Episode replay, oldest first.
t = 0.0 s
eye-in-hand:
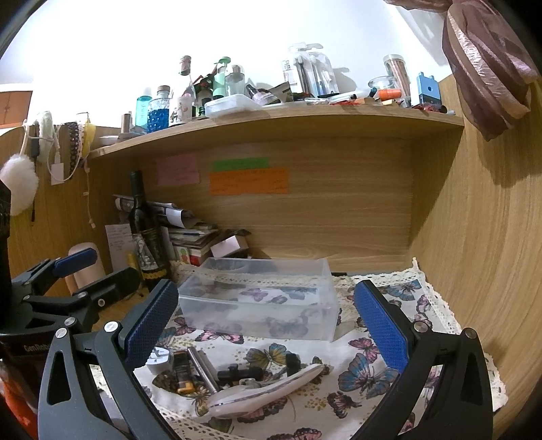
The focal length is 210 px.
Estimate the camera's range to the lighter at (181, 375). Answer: Somewhere near 21.2 cm.
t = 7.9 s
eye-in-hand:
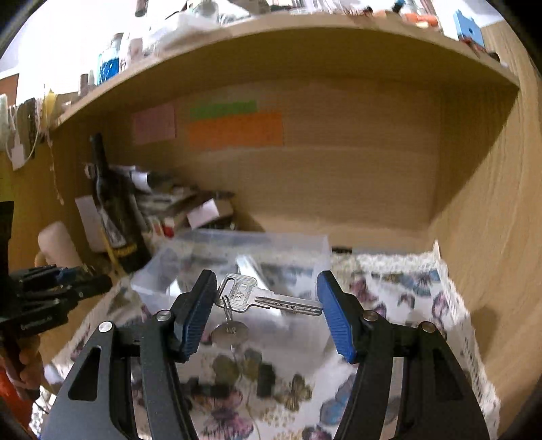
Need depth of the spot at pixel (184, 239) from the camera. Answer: Maybe 36.9 cm.
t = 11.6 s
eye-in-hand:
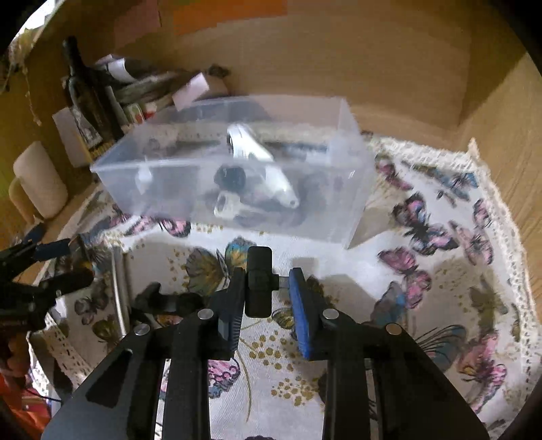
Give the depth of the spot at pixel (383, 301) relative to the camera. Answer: 12.7 cm.
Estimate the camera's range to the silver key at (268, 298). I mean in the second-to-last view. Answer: Estimated at 11.2 cm.
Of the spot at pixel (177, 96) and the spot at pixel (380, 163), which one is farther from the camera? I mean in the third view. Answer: The spot at pixel (177, 96) is further.
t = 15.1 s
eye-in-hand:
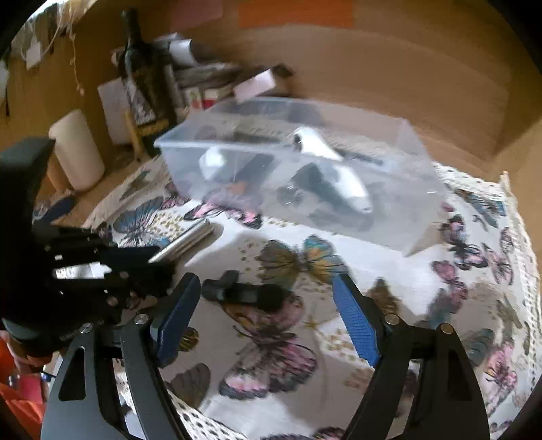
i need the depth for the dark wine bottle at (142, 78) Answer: About 21.3 cm from the camera.
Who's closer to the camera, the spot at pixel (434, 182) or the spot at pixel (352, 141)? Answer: The spot at pixel (434, 182) is nearer.
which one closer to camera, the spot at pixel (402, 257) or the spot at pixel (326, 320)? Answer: It's the spot at pixel (326, 320).
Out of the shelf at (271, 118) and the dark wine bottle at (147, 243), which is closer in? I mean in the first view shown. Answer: It's the shelf.
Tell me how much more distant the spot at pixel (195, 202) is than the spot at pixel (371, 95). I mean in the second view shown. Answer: 10.6 cm.
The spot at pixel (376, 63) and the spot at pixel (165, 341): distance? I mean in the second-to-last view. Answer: About 39.0 cm.
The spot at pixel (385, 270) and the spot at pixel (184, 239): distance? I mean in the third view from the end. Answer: Roughly 37.1 cm in a straight line.
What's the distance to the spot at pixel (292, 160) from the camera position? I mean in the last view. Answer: Depth: 14.1 cm.
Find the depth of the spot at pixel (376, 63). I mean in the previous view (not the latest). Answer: Maybe 21.6 cm.
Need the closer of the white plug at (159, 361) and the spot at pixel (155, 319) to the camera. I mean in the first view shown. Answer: The spot at pixel (155, 319) sits closer.
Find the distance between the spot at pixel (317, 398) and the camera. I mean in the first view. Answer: The camera is 18.3 cm from the spot at pixel (317, 398).
